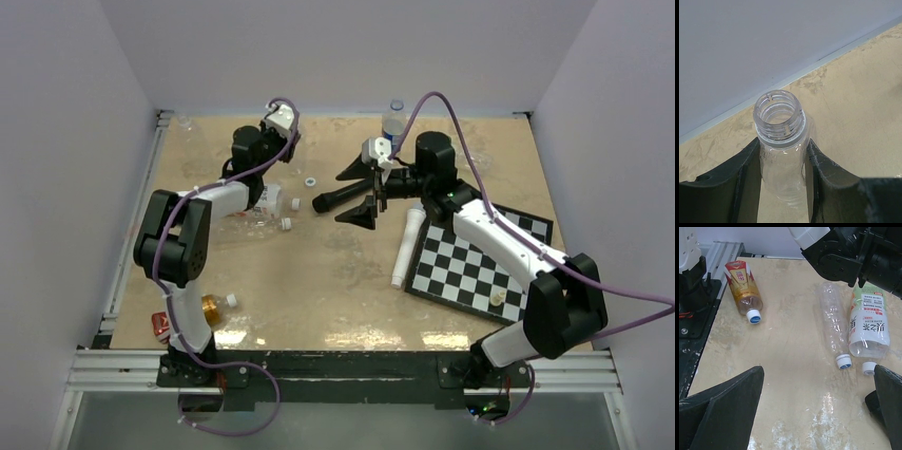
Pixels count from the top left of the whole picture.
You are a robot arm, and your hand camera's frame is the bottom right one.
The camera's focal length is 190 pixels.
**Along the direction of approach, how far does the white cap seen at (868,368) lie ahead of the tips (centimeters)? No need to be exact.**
Around 13 centimeters.

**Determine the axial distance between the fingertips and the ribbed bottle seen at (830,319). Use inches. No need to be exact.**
Around 10 inches.

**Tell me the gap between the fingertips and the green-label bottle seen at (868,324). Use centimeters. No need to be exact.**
Around 28 centimeters.

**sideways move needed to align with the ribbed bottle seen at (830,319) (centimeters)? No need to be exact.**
Right 3 centimeters.

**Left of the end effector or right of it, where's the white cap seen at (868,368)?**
Right.

